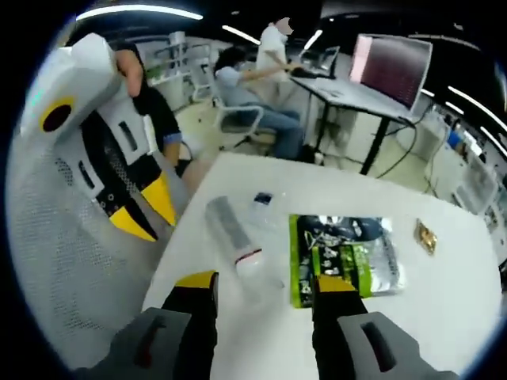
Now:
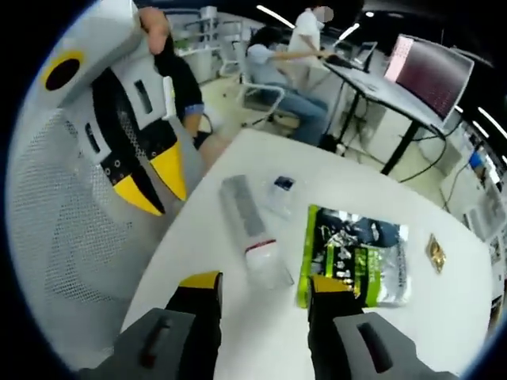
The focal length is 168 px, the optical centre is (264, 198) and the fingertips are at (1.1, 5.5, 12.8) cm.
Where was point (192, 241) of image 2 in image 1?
[186, 261]
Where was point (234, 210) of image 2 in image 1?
[220, 228]
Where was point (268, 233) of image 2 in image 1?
[253, 244]
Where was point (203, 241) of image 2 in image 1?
[196, 259]
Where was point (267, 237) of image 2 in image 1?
[253, 247]
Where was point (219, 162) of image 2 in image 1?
[202, 187]
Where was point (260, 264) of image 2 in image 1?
[250, 272]
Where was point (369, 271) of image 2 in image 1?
[357, 265]
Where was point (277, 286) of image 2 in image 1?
[268, 290]
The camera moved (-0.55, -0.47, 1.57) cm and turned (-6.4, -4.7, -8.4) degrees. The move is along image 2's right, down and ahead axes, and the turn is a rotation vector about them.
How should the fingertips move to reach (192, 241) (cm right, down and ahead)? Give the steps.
Match in image 1: (186, 261)
Lens distortion: too large to triangulate
Depth by eye ≈ 15.2 cm
Right of the camera ≈ -7.1 cm
Down from the camera ≈ 4.3 cm
Offset = (right, down, depth) - fingertips = (-7.1, 4.3, 15.2) - (1.1, 5.5, 12.8) = (-8.2, -1.2, 2.4) cm
Between the fingers? no
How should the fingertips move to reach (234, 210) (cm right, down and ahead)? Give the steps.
Match in image 1: (220, 228)
Lens distortion: small
Without the rotation = (220, 228) rotated by (6.4, 4.7, 8.4) degrees = (232, 203)
Disparity in y = 203 - 210 = -7 px, too small to triangulate
Depth by eye ≈ 15.2 cm
Right of the camera = (x - centre x) × depth / focal length = (234 - 264) × 15.2 / 168 = -2.7 cm
Down from the camera = (y - centre y) × depth / focal length = (210 - 198) × 15.2 / 168 = 1.1 cm
Offset = (right, down, depth) - fingertips = (-2.7, 1.1, 15.2) - (1.1, 5.5, 12.8) = (-3.8, -4.4, 2.4) cm
Between the fingers? no
